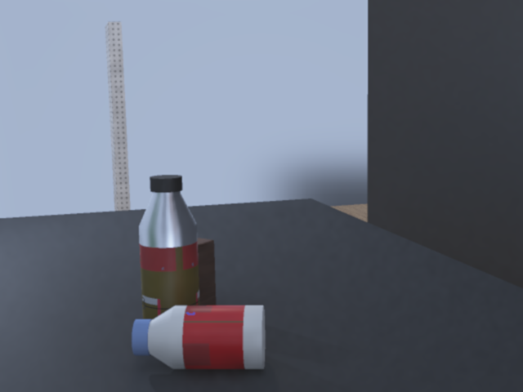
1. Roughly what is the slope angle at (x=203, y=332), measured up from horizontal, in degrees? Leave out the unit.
62
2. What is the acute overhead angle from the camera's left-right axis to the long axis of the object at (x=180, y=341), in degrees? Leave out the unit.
3
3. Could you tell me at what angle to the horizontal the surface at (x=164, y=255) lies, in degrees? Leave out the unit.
90
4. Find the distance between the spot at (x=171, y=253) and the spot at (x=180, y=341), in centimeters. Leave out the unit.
9.9
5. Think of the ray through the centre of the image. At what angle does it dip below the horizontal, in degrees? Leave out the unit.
9
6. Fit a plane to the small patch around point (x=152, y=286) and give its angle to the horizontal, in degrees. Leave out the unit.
90
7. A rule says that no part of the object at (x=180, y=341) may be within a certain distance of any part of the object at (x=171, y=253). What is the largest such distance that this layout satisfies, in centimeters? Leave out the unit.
3.2
